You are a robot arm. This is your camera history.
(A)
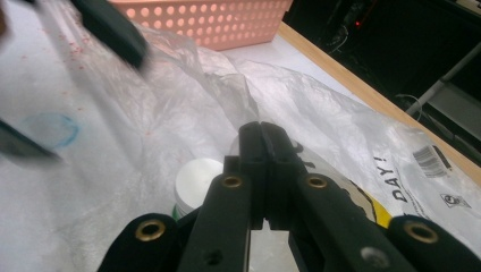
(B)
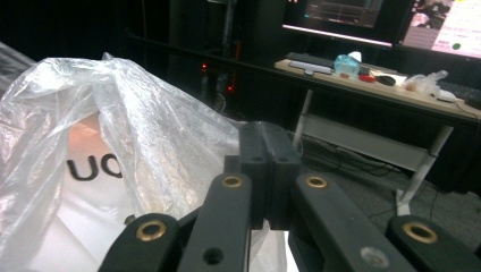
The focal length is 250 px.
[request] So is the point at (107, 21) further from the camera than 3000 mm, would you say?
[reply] nope
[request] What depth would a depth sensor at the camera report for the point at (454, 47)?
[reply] 1099 mm
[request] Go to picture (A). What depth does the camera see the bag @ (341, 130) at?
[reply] 288 mm
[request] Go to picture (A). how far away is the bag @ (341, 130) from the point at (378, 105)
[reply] 176 mm
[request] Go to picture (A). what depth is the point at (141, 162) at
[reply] 221 mm
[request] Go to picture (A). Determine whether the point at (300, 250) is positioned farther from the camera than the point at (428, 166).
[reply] nope
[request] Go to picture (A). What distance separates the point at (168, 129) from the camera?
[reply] 254 mm
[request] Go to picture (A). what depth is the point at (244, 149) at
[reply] 91 mm
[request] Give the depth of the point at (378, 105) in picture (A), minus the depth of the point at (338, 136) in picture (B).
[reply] -1160 mm
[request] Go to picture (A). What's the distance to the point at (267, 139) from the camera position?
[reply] 98 mm
